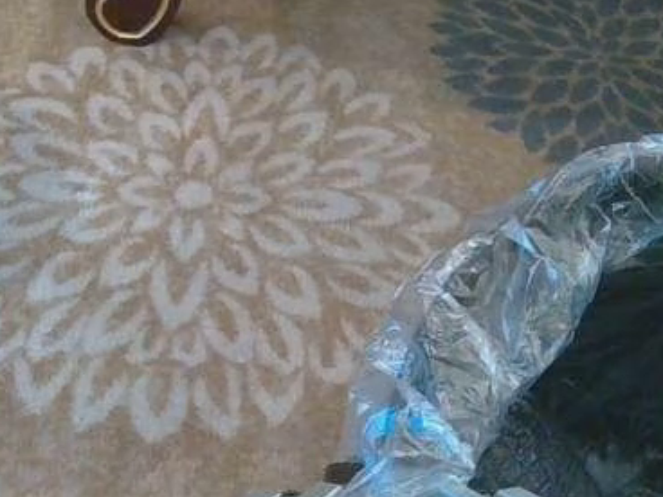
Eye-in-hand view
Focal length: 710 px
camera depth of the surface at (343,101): 708 mm
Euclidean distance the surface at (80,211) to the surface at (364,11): 391 mm
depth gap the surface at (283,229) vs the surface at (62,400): 113 mm
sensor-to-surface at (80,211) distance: 591 mm
